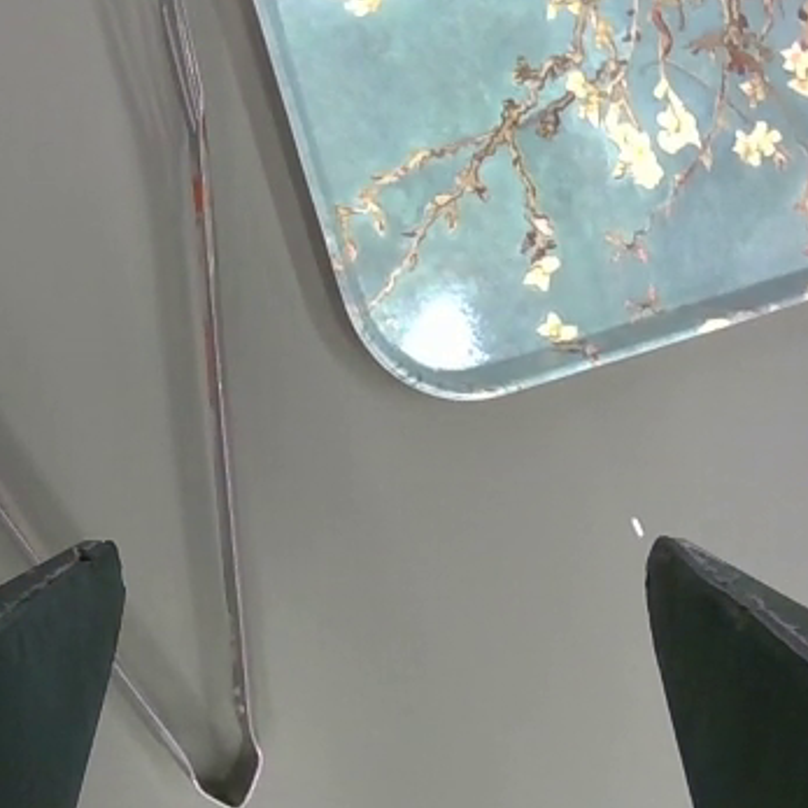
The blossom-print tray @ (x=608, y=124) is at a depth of 0.355m.
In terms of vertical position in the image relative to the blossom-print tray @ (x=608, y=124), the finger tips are further down.
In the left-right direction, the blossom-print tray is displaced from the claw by 0.088m right.
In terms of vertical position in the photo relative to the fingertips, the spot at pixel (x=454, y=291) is further up.
